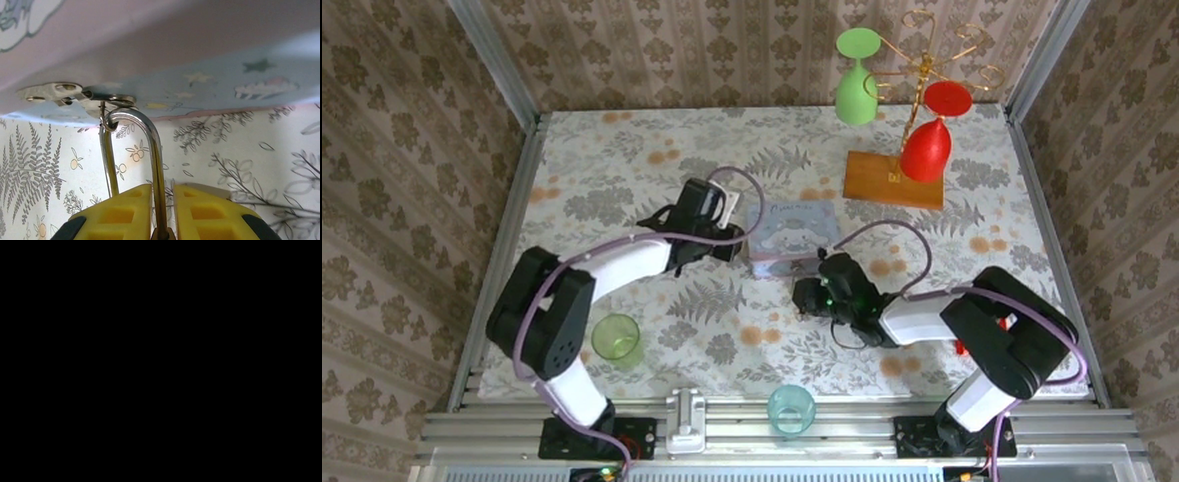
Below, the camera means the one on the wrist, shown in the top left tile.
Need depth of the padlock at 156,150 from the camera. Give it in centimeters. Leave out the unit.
8.0
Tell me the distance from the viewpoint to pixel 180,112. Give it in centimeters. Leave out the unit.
9.0
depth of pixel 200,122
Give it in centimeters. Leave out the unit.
9.7
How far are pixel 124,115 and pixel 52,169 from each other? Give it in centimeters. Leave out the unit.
12.7
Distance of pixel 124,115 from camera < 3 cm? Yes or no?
No
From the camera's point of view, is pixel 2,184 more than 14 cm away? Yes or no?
Yes
